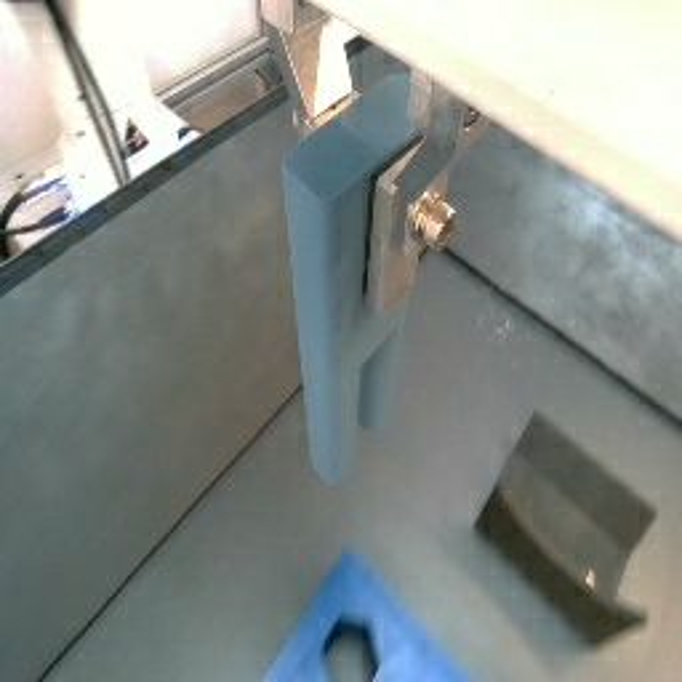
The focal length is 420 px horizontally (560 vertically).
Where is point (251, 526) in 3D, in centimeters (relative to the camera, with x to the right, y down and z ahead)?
(-7.9, 13.2, 40.3)

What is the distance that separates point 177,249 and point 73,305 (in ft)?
0.31

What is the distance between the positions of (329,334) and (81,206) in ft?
1.62

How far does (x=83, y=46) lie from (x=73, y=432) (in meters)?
0.29

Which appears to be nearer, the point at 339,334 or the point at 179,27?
the point at 339,334

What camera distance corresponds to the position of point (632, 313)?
1.538 ft

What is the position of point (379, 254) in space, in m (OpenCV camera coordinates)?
(0.015, -0.021, 0.131)

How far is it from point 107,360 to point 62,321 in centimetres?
4.2

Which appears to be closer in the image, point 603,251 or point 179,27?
point 603,251

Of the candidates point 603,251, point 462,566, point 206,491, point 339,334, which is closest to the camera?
point 339,334

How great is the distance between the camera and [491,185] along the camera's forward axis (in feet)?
1.79

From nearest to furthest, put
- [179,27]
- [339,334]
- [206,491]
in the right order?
[339,334] < [206,491] < [179,27]

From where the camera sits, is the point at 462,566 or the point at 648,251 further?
the point at 648,251

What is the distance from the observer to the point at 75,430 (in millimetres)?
351

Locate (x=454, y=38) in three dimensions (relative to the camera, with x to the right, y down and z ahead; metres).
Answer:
(0.022, -0.042, 0.076)

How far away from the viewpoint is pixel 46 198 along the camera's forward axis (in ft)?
1.92

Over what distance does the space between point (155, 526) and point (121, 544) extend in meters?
0.03

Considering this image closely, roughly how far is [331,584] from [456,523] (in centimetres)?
14.3

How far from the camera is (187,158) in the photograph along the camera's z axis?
40.3 centimetres

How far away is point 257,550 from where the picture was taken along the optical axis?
0.39m

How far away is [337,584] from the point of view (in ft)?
1.09

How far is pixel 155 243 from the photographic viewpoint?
0.39m

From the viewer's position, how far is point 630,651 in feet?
1.16
